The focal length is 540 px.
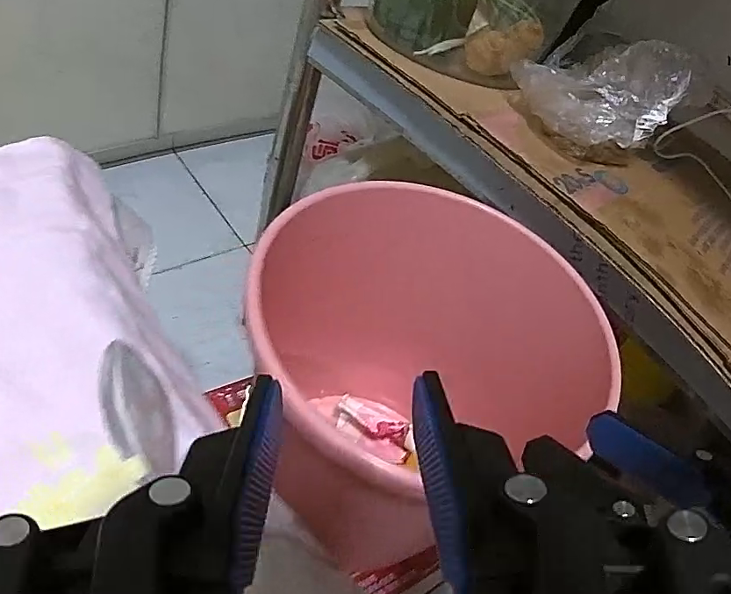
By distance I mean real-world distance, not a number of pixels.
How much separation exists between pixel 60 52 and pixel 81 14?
76 millimetres

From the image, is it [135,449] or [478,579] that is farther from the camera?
[135,449]

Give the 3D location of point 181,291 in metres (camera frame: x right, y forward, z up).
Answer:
(-0.314, 0.888, 0.006)

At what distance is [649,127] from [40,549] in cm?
45.2

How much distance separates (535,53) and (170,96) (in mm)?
787

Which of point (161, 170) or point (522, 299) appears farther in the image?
point (161, 170)

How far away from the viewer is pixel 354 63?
19.25 inches

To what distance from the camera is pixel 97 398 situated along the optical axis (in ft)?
0.699

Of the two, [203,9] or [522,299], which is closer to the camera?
[522,299]

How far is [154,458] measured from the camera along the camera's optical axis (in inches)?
7.96

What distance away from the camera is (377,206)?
14.38 inches

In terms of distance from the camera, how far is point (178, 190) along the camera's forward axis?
1047 mm

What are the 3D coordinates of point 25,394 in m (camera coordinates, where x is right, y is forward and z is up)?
(-0.150, 0.204, -0.046)

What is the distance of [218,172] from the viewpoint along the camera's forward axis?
43.94 inches

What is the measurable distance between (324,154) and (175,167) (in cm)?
40.2

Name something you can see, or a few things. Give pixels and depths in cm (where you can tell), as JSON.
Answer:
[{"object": "clear bag", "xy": [610, 94]}, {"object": "pink bin", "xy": [434, 309], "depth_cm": 42.0}, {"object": "pale wrapper", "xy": [373, 418], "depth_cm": 48.2}, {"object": "metal shelf", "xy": [689, 221], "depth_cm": 39.5}]

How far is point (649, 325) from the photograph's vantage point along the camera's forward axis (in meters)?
0.349

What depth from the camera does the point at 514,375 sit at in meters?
0.396
